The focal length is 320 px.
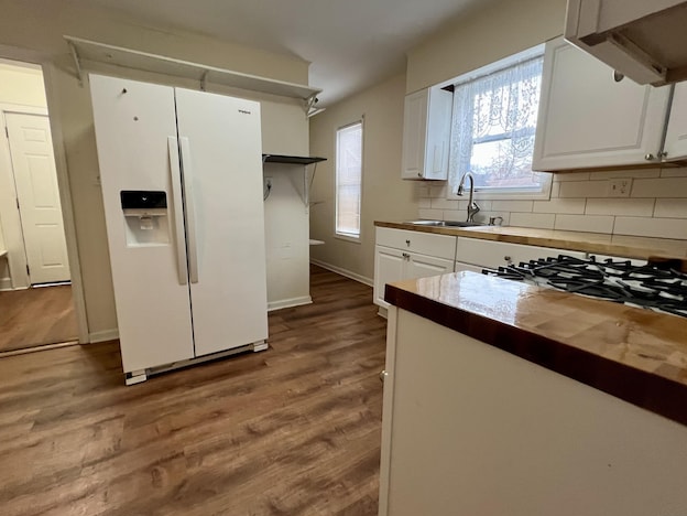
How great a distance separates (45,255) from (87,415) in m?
3.37

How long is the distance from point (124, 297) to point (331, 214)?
3.47m

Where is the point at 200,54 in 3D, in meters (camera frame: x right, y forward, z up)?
(-1.22, 2.69, 1.73)

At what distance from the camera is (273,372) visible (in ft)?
7.05

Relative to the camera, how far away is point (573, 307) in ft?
1.85

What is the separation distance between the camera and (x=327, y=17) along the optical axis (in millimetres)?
2434

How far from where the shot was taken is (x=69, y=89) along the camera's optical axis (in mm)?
2290

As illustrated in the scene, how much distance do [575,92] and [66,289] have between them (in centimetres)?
529

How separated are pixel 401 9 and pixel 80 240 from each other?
2.98m

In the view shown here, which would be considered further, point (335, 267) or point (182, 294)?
point (335, 267)

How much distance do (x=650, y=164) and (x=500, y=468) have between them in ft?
6.28

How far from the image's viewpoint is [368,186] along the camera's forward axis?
4.17m

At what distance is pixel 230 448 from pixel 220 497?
253 mm

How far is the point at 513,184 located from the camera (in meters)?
2.51

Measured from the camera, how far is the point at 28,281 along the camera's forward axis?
388cm

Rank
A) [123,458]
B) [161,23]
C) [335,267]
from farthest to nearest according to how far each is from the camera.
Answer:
[335,267] → [161,23] → [123,458]

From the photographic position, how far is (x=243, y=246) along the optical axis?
2240 mm

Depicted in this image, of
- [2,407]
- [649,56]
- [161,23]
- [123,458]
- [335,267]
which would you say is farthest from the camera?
[335,267]

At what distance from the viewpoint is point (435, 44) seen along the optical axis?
2.75 metres

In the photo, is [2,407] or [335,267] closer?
[2,407]

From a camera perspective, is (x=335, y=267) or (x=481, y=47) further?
(x=335, y=267)

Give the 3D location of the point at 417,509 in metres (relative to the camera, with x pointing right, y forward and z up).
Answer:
(0.17, 0.73, -0.57)

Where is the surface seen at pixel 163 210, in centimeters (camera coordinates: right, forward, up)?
(-111, 196, 30)
